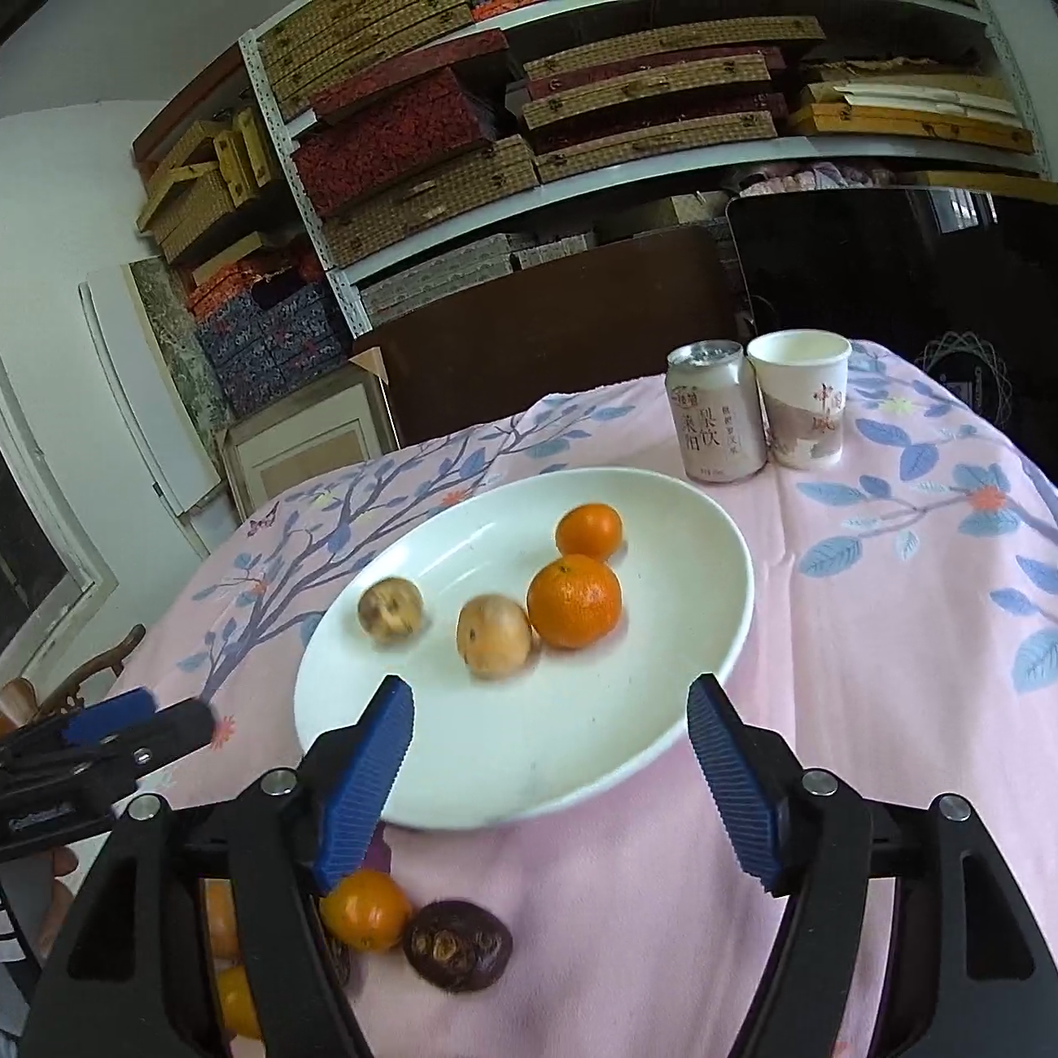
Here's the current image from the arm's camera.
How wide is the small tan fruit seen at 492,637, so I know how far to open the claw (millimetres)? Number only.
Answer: 39
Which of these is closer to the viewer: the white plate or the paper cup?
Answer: white plate
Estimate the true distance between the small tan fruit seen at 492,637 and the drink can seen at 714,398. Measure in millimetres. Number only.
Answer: 203
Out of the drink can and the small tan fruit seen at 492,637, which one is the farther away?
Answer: drink can
